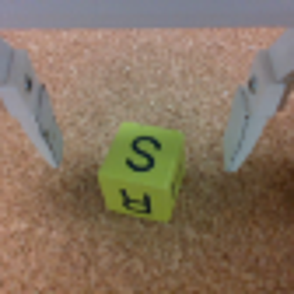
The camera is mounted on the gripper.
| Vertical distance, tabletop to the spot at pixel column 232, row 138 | 4cm. |
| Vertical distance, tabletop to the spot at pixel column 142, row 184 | 3cm. |
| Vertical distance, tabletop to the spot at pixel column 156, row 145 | 3cm. |
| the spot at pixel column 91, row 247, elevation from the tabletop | 0cm. |
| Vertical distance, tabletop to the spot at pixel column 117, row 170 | 3cm. |
